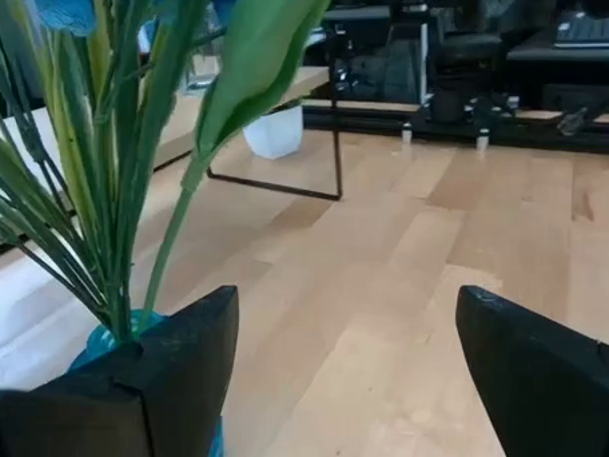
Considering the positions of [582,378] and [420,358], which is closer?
[582,378]

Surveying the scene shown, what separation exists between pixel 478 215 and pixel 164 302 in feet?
1.040

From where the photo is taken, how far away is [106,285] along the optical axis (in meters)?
0.167

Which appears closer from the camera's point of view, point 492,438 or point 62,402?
point 62,402

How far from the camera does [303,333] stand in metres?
0.320

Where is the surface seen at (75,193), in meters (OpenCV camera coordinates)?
(-0.078, -0.012, 0.145)

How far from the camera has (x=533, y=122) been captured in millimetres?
597

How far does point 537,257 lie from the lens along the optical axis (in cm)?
37.8

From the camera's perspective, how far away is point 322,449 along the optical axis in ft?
0.785

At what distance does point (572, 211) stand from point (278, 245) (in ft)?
0.977

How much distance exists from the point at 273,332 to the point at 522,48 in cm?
79.2

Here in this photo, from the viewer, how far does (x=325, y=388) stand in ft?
0.903

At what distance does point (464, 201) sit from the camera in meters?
0.476

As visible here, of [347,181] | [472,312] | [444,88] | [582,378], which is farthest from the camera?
[444,88]

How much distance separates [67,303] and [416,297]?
297mm

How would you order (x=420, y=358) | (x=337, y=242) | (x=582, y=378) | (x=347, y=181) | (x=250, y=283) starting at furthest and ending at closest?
(x=347, y=181) > (x=337, y=242) > (x=250, y=283) > (x=420, y=358) > (x=582, y=378)

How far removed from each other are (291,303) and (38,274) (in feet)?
0.846

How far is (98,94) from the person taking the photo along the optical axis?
0.431ft

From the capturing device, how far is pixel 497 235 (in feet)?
1.353

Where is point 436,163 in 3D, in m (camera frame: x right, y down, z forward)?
(0.171, -0.084, 0.568)

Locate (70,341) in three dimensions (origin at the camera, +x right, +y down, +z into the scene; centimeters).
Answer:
(-18.3, 8.8, 33.0)

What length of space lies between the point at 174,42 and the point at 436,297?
0.284m

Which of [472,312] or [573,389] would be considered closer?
[573,389]
